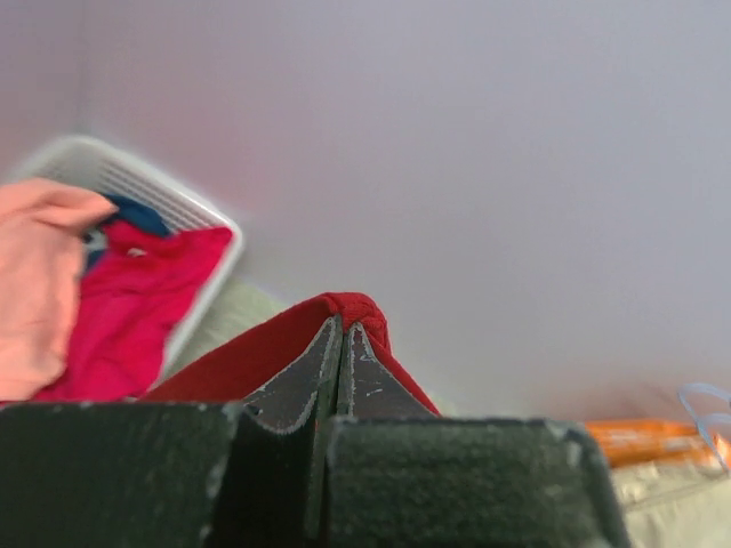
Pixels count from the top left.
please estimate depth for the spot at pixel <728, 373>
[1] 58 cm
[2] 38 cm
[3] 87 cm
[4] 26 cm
[1] 58 cm
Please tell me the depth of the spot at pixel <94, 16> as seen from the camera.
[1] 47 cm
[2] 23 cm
[1] 47 cm
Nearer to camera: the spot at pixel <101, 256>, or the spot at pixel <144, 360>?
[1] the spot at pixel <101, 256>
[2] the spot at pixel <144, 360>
[2] the spot at pixel <144, 360>
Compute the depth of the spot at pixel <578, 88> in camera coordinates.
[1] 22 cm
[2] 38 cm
[2] 38 cm
